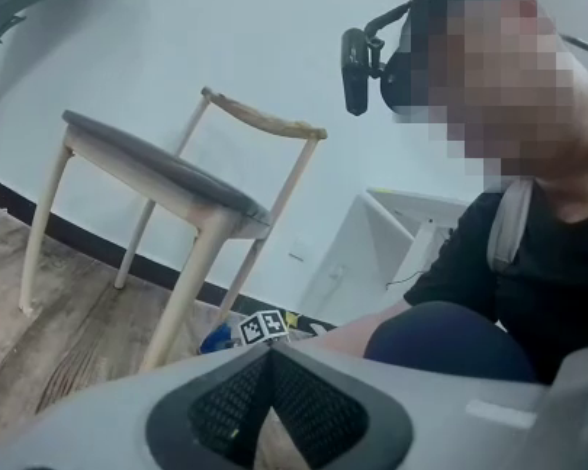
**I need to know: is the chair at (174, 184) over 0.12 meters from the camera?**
yes

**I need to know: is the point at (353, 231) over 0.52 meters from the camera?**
yes

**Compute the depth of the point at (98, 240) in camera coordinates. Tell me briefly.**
Approximately 0.582 meters.

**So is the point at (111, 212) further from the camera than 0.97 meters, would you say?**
no

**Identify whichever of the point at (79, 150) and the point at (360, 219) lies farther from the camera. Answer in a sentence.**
The point at (360, 219) sits farther back.

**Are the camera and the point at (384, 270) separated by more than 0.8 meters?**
yes

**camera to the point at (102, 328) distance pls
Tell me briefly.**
Close to 0.375 meters.

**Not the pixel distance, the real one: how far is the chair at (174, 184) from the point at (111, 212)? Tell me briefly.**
About 0.622 meters apart.

